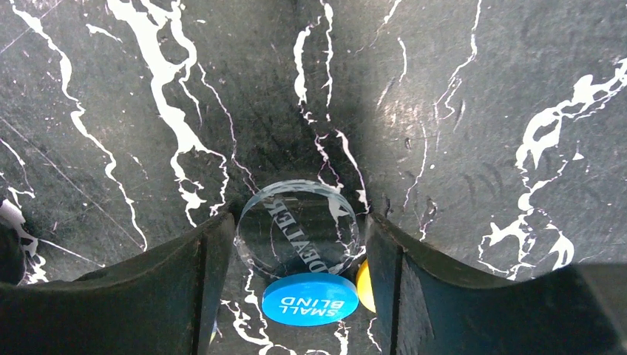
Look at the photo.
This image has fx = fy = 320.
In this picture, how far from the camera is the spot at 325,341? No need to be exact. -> roughly 20 centimetres
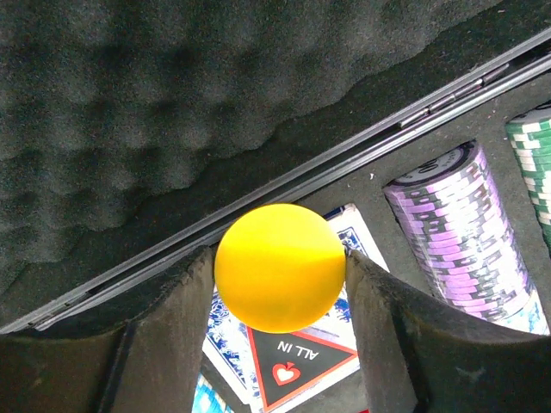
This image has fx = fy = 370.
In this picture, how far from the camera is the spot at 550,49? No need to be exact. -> roughly 13 centimetres
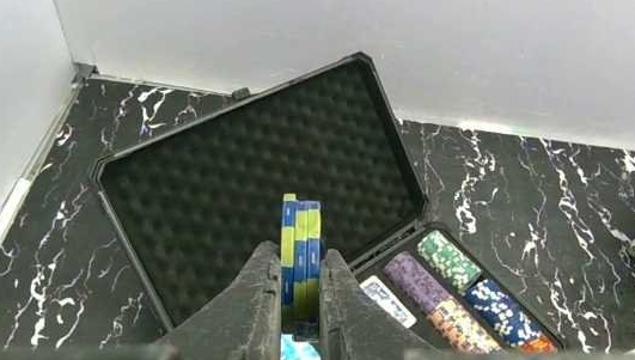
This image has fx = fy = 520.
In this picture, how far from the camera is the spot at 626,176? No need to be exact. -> roughly 79 centimetres
